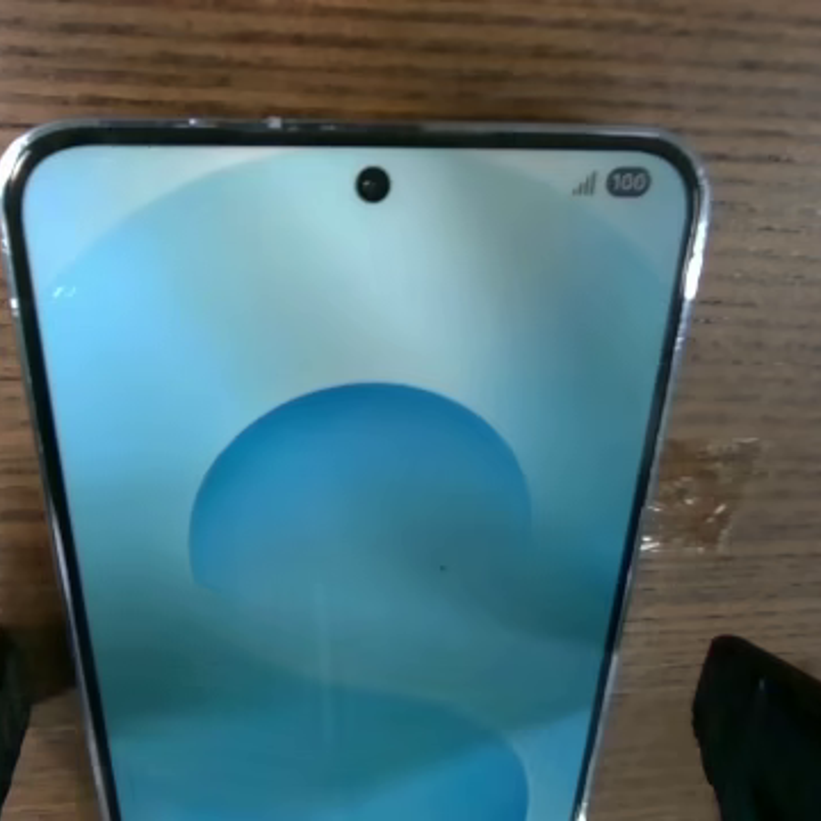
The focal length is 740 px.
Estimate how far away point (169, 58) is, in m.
0.072
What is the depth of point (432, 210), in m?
0.072
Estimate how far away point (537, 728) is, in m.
0.104
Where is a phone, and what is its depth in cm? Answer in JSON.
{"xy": [350, 315], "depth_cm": 7.5}
